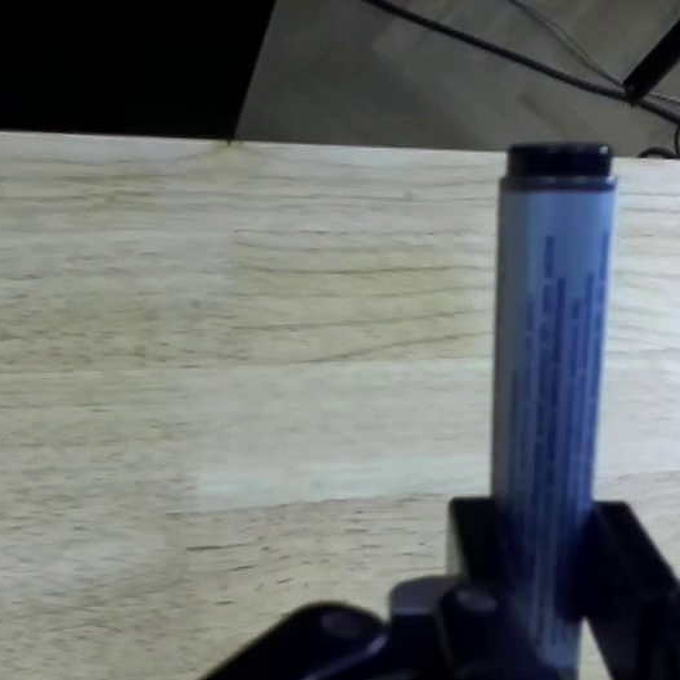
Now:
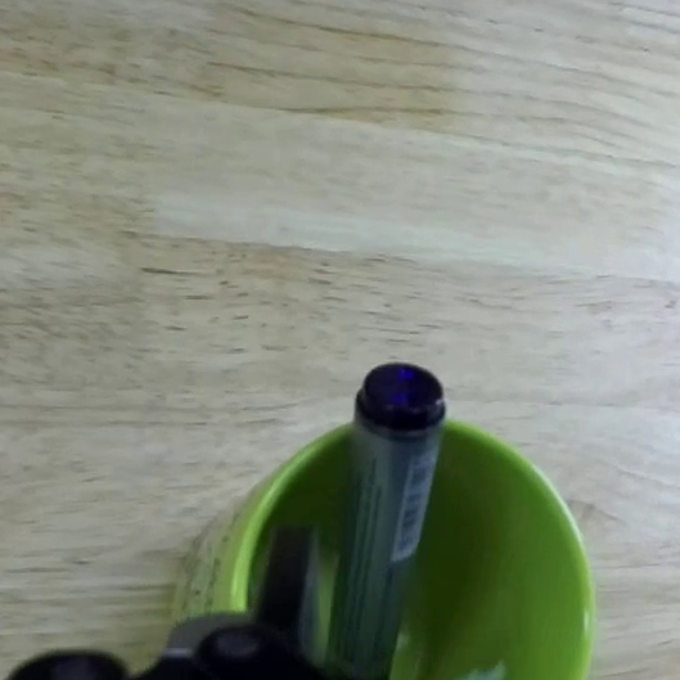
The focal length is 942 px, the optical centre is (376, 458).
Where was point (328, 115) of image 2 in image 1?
[349, 360]
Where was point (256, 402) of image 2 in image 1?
hidden
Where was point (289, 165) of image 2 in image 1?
[317, 417]
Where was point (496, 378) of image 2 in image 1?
hidden
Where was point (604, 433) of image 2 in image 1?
hidden
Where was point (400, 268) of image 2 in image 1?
[430, 502]
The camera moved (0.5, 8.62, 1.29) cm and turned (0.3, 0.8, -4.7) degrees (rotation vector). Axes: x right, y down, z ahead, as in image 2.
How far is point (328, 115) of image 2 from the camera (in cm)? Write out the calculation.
Match in image 1: (349, 360)
Lens distortion: small
Without the rotation = (349, 360) rotated by (-0.3, -0.8, 4.7) degrees = (344, 363)
Parallax in y = 363 - 115 = 248 px
Pixels from centre = 363 - 458 = -95 px
Depth = (focal length * move down - pixels from centre * move ahead) / parallax = (942 * 8.62 - (-95) * 1.29) / 248 = (8120.04 - (-122.55)) / 248 = 8242.59 / 248 = 33.2 cm
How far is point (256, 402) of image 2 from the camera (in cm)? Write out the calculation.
Match in image 1: hidden, so can't triangulate
Estimated depth: about 30.1 cm
